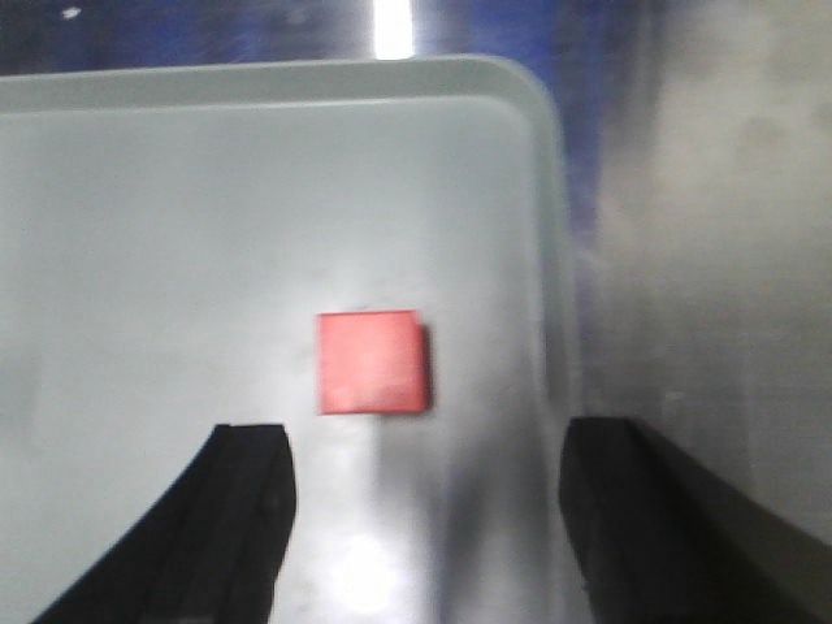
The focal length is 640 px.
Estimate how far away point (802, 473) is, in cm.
23.0
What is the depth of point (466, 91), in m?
0.26
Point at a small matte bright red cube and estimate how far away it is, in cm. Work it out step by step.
Location: (371, 351)
Endpoints: (318, 363), (424, 361)
Size in the image = sqrt((424 - 318)^2 + (363 - 361)^2) = 106 px
Actual size: about 3.5 cm
Distance = focal length * actual size / size in the image = 640 * 3.5 / 106 = 21.1 cm
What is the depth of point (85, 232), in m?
0.27
